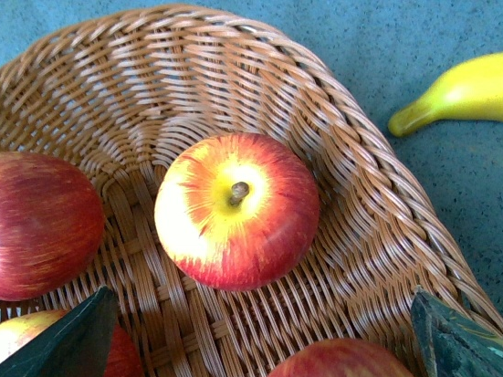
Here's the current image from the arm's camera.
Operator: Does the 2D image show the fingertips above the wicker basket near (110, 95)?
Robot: no
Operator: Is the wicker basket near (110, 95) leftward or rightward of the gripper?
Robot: left
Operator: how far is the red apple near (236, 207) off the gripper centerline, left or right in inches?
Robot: left by 0.2
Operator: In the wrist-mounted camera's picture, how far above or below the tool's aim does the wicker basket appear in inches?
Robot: up by 0.9
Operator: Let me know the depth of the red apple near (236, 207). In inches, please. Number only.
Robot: 5.6
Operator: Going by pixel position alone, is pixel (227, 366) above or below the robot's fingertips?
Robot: below
